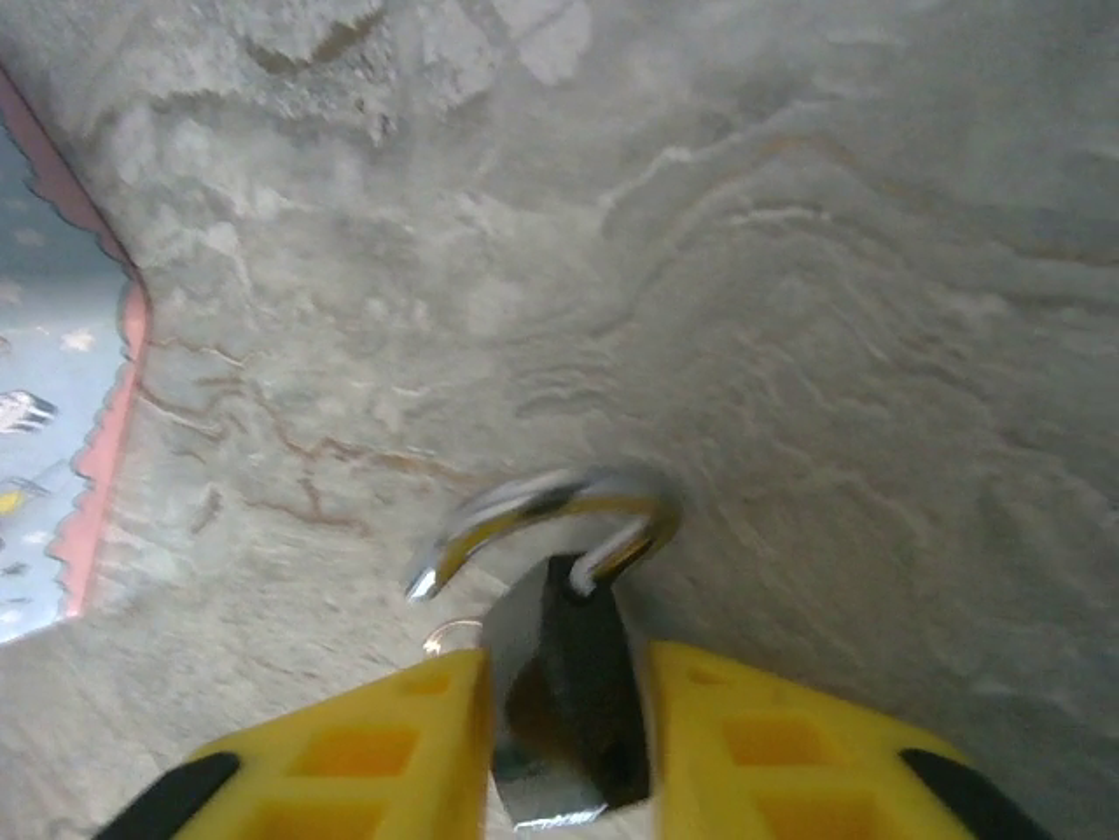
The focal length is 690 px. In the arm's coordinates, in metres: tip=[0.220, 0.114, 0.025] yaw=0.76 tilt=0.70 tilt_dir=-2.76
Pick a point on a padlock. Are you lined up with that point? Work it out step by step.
Padlock: at (586, 613)
Going straight down, the gripper lands at: (569, 679)
Offset right in the image ≈ 0.003 m
Offset up in the image ≈ 0.010 m
Image right, in the arm's axes = (cos(yaw), sin(yaw)) = (cos(0.76), sin(0.76)) = (0.725, 0.689)
Image up, in the arm's axes = (-sin(yaw), cos(yaw)) = (-0.689, 0.725)
Move = offset right * image right + offset up * image up = 0.003 * (0.725, 0.689) + 0.010 * (-0.689, 0.725) = (-0.005, 0.009) m
New position = tip + move = (0.220, 0.114) + (-0.005, 0.009) = (0.215, 0.123) m
Distance to move = sqrt((-0.005)^2 + 0.009^2) = 0.010 m
Lined up (within 0.02 m)? 0.010 < 0.02, so yes
